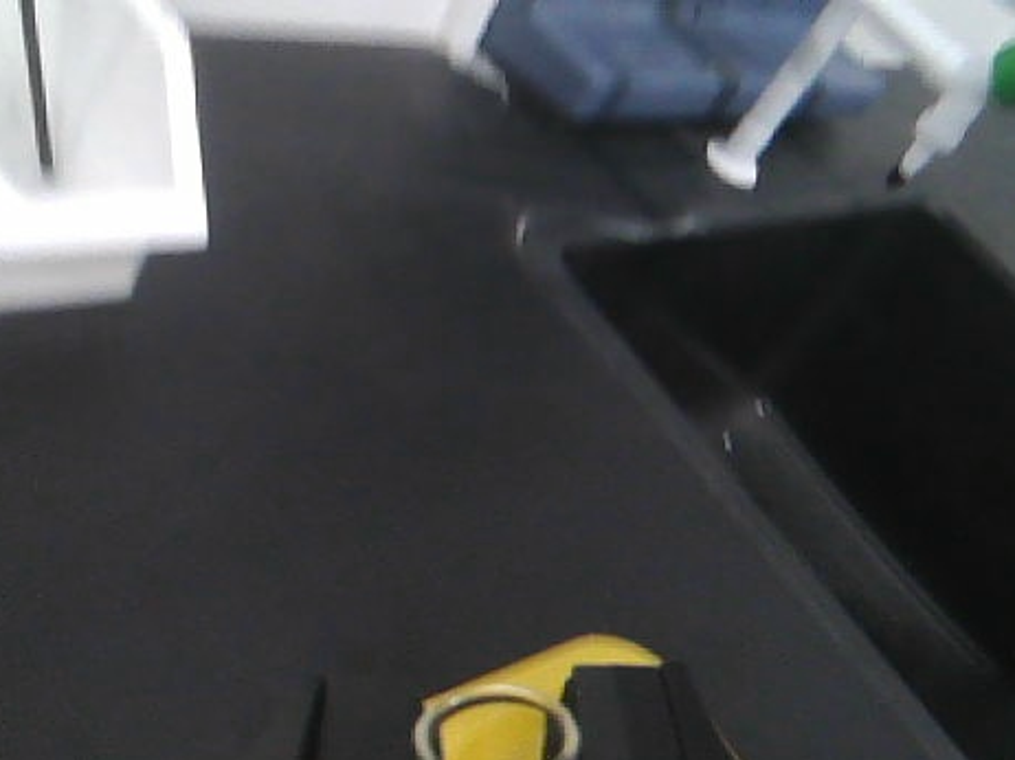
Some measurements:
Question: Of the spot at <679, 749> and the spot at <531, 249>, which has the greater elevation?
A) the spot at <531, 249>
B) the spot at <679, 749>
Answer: B

